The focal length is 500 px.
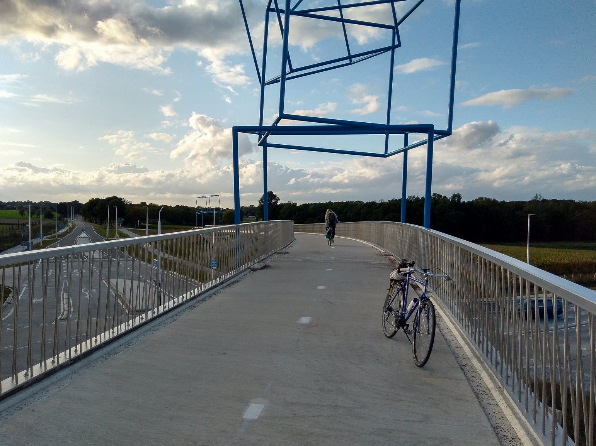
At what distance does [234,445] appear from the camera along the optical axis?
10.7 feet

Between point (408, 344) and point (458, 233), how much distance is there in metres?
35.9

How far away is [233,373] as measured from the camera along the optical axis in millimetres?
4645

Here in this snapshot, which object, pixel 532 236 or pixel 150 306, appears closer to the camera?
pixel 150 306

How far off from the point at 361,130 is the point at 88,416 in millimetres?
14042

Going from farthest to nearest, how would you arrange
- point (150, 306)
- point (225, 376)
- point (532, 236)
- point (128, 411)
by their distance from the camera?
point (532, 236) > point (150, 306) > point (225, 376) > point (128, 411)

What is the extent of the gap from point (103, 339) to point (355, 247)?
16660 mm

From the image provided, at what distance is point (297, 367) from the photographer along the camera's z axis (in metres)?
4.82

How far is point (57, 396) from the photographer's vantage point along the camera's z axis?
4.01 m

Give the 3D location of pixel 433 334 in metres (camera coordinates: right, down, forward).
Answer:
(1.26, 1.04, 4.72)

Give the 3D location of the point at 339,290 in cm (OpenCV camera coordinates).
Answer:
(78, 127, 953)

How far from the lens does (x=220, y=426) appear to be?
352 cm

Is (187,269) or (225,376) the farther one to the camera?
(187,269)

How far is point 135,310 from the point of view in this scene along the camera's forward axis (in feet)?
20.7

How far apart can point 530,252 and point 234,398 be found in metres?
13.4

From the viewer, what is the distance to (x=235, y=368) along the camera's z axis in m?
4.79

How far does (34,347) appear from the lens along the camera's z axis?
4268 millimetres

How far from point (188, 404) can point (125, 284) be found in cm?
243

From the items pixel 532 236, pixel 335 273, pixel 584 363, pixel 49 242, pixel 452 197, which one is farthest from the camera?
pixel 452 197

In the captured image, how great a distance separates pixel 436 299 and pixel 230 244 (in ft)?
15.5

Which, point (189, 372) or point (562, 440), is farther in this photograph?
point (189, 372)

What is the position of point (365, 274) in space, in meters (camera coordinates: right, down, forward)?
(1.59, 1.22, 11.85)

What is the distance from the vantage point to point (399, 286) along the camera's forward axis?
598cm
